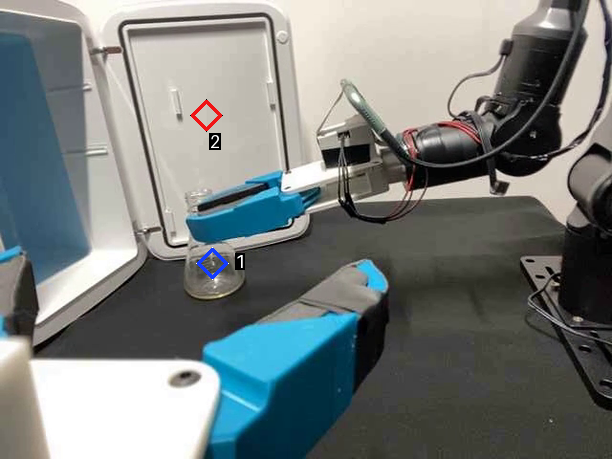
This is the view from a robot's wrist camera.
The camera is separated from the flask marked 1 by 525 mm.
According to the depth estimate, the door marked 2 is 620 mm from the camera.
